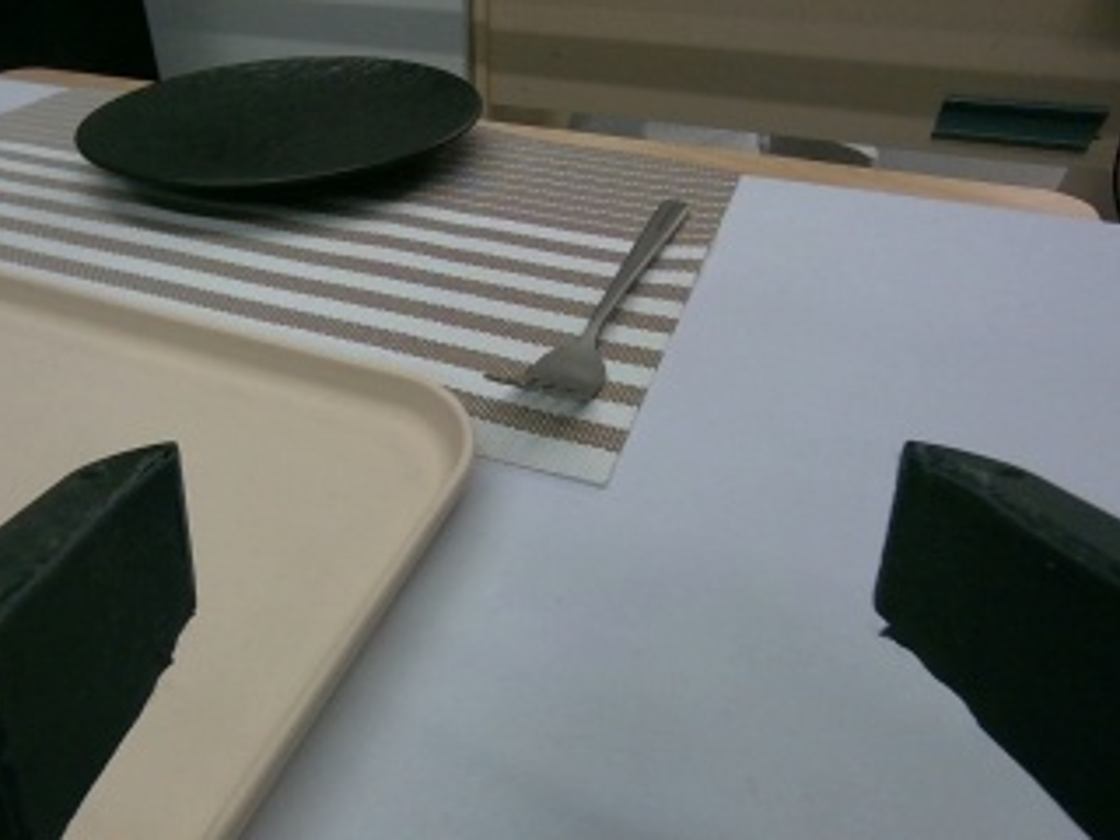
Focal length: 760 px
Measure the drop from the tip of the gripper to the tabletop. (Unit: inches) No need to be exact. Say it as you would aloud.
three inches
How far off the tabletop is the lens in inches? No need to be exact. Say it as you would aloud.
six inches
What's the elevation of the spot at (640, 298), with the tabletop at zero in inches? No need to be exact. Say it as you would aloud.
zero inches
